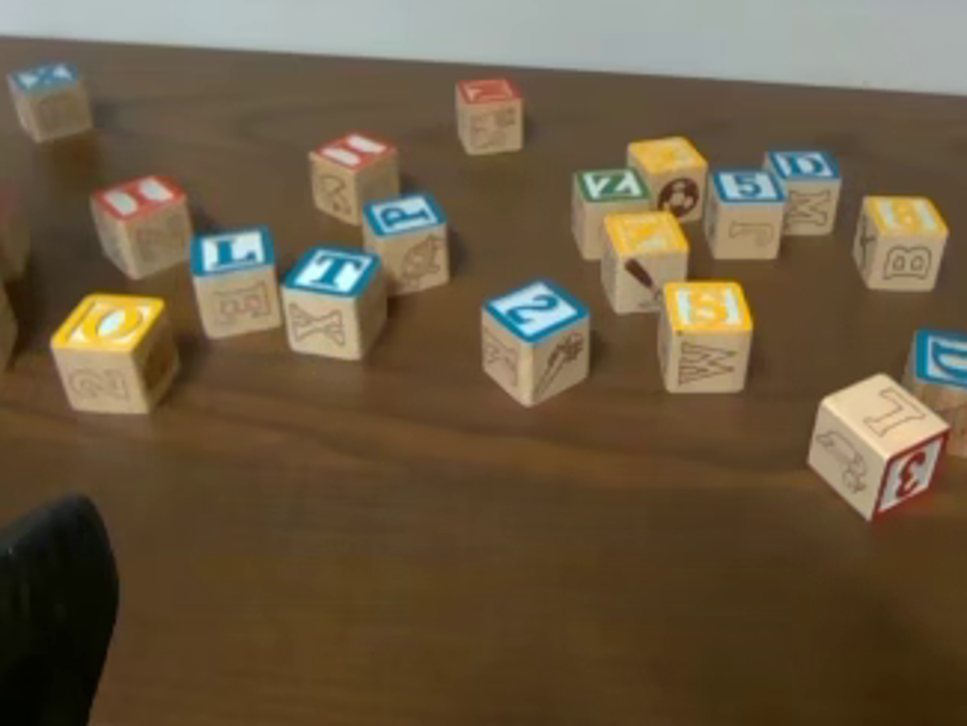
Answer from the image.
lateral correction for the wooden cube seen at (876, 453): right
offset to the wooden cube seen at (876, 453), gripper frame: right by 87 millimetres; down by 117 millimetres; forward by 174 millimetres
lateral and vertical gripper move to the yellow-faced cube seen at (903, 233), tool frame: right by 128 millimetres; down by 98 millimetres
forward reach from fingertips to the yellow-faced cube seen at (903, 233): 298 millimetres
